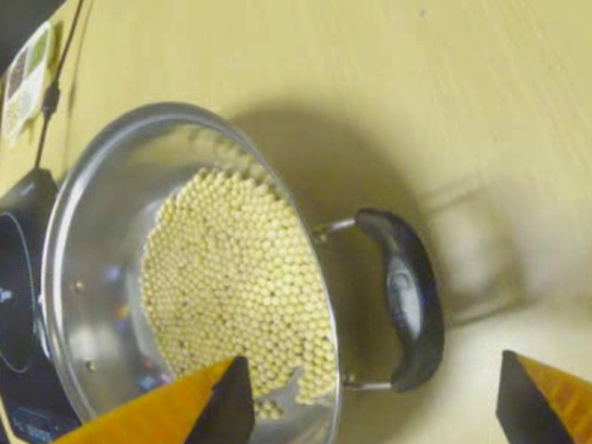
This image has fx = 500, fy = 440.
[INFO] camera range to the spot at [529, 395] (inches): 4.7
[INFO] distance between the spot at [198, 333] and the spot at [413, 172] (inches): 8.1
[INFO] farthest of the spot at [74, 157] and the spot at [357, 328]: spot at [74, 157]
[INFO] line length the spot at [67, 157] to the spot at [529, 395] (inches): 21.0
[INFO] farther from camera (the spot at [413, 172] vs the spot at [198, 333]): spot at [198, 333]
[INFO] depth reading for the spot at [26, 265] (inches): 17.5
